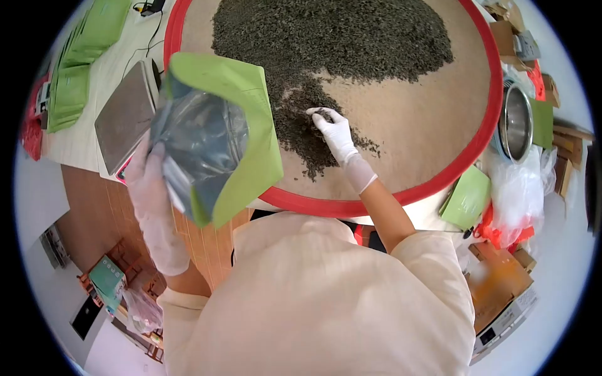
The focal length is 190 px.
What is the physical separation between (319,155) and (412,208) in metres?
0.355

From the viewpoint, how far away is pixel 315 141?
471 millimetres

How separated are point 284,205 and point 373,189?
0.218 m

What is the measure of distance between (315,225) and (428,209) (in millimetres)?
423

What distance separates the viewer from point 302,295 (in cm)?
20.6

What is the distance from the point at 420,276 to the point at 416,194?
295mm

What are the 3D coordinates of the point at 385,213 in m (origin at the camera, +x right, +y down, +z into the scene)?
(0.145, 0.045, 0.336)

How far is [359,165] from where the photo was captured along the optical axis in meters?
0.380

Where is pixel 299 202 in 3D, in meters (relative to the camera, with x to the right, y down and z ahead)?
(-0.020, 0.032, 0.473)

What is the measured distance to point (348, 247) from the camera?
0.278 m

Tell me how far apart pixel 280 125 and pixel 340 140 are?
6.83 inches

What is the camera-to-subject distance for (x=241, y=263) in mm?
278

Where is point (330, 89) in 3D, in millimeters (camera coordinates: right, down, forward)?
(60, -256, 446)

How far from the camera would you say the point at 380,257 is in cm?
24.8

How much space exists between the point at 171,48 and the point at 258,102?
287 mm

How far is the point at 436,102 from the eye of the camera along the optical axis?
40.7cm

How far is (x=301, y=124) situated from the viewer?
18.13 inches

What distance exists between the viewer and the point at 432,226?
59.0 cm
